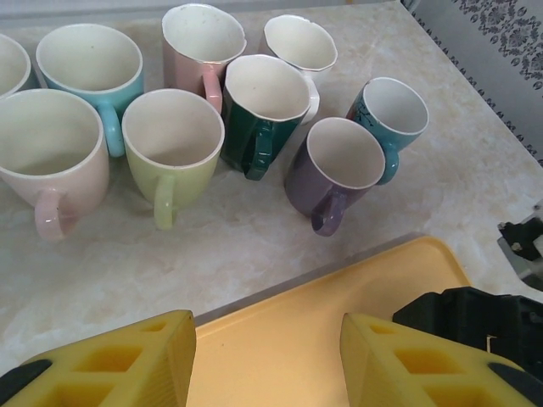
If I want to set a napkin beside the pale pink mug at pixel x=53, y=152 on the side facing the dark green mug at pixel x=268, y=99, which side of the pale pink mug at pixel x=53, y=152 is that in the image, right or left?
Right.

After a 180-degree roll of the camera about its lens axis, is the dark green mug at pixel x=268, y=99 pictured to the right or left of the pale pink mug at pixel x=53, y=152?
Left.

